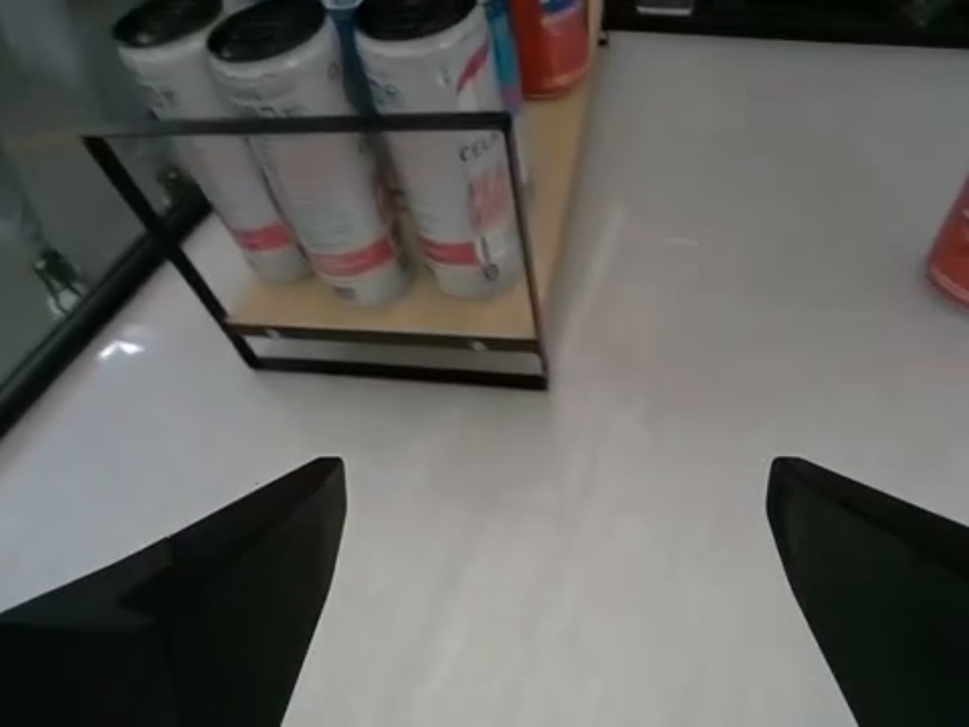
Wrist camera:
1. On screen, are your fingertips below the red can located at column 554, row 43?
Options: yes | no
yes
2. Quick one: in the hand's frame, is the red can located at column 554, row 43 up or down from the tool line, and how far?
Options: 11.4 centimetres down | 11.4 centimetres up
11.4 centimetres up
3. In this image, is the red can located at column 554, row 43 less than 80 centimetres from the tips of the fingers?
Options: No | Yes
Yes
